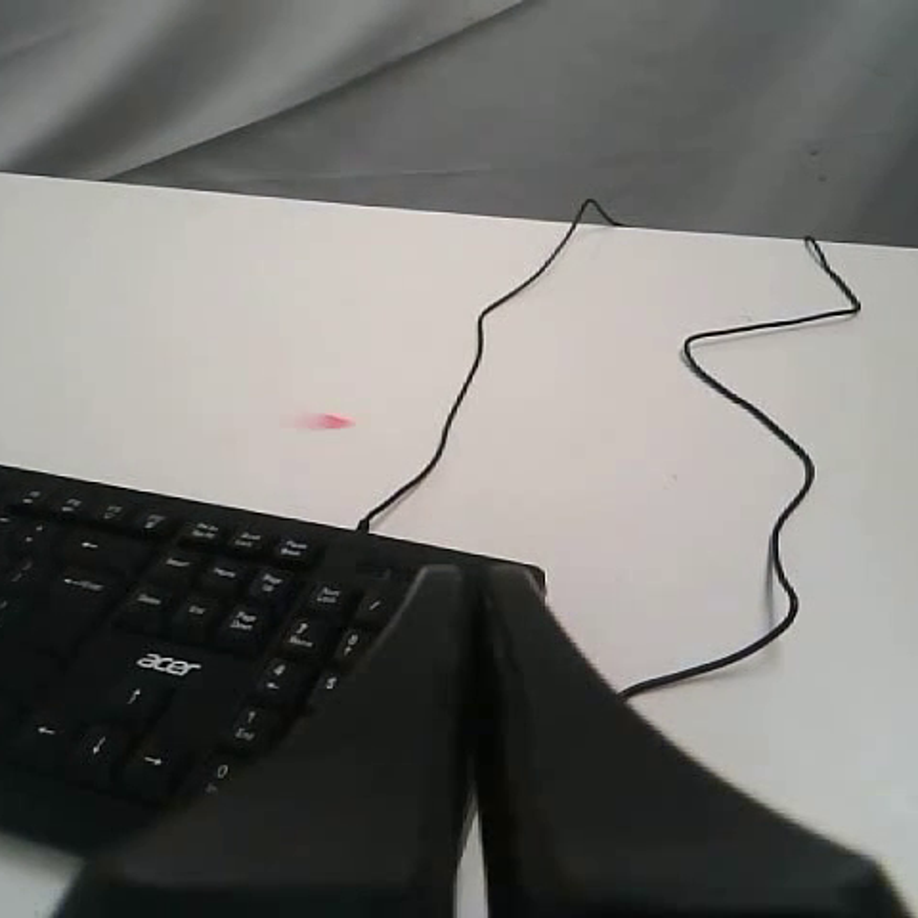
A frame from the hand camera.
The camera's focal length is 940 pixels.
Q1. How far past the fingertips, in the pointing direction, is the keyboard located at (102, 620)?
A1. The forward distance from the fingertips along the tool axis to the keyboard located at (102, 620) is 188mm.

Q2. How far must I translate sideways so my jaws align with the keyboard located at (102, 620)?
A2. In the left-right direction, the keyboard located at (102, 620) is displaced from the claw by 126mm to the left.

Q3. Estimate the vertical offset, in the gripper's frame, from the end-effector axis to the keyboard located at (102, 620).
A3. For the arm to point straight at the keyboard located at (102, 620), its up/down shift in the gripper's frame is 109mm down.

